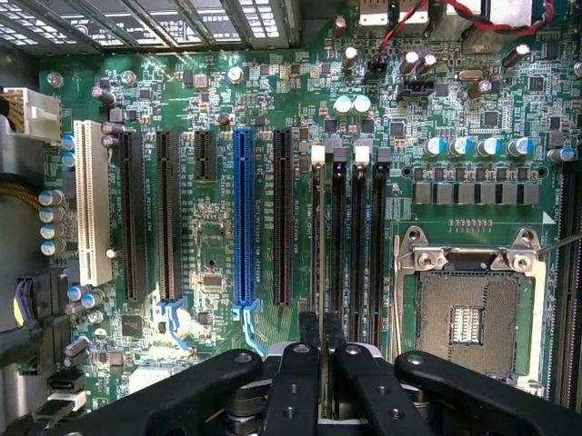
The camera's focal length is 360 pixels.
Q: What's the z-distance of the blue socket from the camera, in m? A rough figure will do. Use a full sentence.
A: Measured from the camera, the blue socket is 0.18 m away.
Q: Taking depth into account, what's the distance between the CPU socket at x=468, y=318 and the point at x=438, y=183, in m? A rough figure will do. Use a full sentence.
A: From the CPU socket at x=468, y=318 to the point at x=438, y=183 it is 0.07 m.
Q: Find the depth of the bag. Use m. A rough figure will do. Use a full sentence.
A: No bag in view, so I can't say.
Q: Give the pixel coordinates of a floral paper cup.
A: I can't find the floral paper cup in this picture.
